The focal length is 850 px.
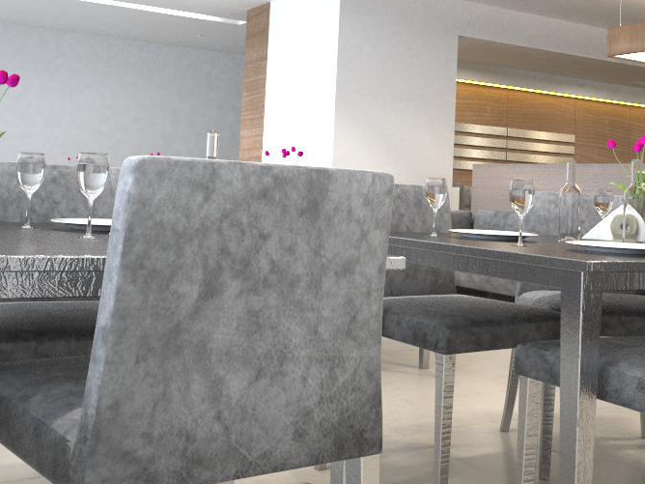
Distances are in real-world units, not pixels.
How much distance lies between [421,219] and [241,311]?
57.0 inches

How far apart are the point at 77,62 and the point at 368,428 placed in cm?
988

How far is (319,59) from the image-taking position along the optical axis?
712 cm

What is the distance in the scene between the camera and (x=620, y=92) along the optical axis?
33.3 ft

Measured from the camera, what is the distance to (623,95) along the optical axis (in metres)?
10.2

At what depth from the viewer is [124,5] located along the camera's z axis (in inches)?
336

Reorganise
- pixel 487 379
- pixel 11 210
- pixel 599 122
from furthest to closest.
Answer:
pixel 599 122 → pixel 487 379 → pixel 11 210

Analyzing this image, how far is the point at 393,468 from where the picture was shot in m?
2.37

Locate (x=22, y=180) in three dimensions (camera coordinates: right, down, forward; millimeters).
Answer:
(-543, -112, 1550)

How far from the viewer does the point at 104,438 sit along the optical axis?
0.96 meters

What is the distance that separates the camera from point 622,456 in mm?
2575

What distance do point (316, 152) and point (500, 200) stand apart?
157 cm

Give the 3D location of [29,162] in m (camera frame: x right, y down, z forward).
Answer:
(-0.53, -0.14, 1.55)

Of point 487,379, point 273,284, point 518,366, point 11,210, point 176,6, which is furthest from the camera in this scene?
point 176,6

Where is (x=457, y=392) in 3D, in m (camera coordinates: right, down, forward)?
(0.50, 0.56, 3.28)

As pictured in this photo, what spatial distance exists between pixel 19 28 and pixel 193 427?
9.88 meters

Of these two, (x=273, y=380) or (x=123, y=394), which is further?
(x=273, y=380)

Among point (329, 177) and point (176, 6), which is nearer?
point (329, 177)

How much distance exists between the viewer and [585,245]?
68.2 inches

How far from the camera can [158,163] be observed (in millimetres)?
932

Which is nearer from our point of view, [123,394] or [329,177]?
[123,394]

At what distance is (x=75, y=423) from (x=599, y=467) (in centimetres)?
183

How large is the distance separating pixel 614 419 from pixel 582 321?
1668 millimetres
